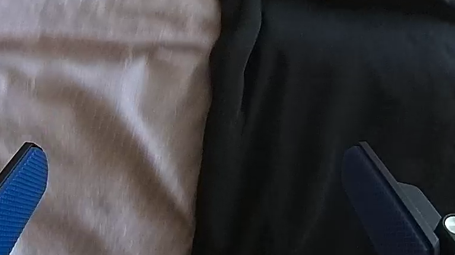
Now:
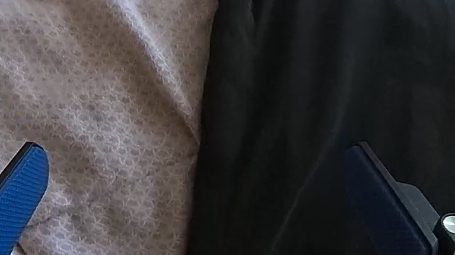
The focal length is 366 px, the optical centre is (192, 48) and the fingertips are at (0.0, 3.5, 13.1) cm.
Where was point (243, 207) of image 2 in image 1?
out of view
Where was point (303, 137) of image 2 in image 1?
[289, 222]
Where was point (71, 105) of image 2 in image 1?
[83, 199]
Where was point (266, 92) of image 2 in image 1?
[253, 185]
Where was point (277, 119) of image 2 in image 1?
[263, 208]
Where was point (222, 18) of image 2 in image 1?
[214, 116]
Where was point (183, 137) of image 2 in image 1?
[179, 227]
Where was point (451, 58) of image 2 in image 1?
[436, 129]
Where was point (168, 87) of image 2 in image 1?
[165, 187]
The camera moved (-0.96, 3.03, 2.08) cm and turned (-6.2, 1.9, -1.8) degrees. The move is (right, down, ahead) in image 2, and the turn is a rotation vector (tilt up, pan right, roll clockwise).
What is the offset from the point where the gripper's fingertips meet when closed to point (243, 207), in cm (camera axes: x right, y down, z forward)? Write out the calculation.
Match in image 1: out of view, so can't triangulate
Estimated depth ≈ 13.3 cm
Right of the camera ≈ 2.0 cm
Down from the camera ≈ 6.3 cm
From the fingertips = (right, down, depth) − fingertips = (2.0, 6.3, 13.3) − (0.0, 3.5, 13.1) = (2.0, 2.8, 0.2) cm
If I closed now, would that point be between the fingertips? no
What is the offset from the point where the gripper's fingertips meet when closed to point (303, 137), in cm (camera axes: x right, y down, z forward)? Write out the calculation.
Match in image 1: (289, 222)
Lens distortion: too large to triangulate
Estimated depth ≈ 15.0 cm
Right of the camera ≈ 4.8 cm
Down from the camera ≈ 3.9 cm
From the fingertips = (right, down, depth) − fingertips = (4.8, 3.9, 15.0) − (0.0, 3.5, 13.1) = (4.8, 0.4, 1.9) cm
If I closed now, would that point be between the fingertips? no
